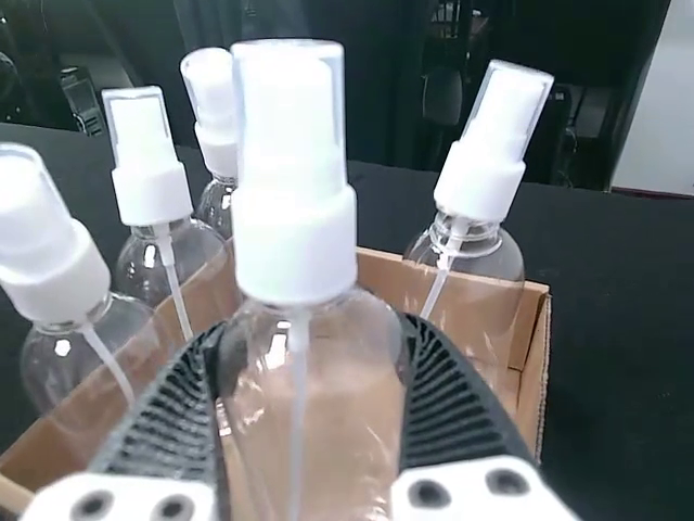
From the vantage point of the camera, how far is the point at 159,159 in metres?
0.138

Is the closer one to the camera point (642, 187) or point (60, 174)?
point (60, 174)

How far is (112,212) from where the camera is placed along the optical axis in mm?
373

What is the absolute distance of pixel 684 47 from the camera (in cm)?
116.3

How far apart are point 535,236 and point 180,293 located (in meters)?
0.232

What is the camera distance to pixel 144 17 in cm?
50.8

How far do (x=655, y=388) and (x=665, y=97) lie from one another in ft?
4.259

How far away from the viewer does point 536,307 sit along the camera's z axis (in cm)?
20.2

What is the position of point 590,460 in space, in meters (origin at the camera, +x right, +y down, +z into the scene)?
(0.099, 0.082, 0.195)

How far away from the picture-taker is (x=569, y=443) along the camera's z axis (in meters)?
0.202

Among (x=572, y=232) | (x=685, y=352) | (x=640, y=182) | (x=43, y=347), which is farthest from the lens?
(x=640, y=182)

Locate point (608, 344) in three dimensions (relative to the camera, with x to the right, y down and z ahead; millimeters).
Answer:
(130, 44, 241)

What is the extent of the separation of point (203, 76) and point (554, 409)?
0.192 meters

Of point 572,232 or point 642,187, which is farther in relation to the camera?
point 642,187

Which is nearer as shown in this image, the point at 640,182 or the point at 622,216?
the point at 622,216

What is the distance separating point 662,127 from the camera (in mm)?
1273

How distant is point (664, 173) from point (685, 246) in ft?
4.063

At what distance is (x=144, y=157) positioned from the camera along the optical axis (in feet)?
0.445

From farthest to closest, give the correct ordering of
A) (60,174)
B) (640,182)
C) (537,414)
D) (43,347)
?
(640,182) > (60,174) > (537,414) > (43,347)

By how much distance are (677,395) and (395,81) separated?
14.37 inches

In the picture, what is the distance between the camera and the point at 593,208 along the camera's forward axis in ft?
1.086

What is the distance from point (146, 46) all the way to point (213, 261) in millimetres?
448

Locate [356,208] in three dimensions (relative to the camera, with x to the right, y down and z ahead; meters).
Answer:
(0.011, -0.032, 0.352)
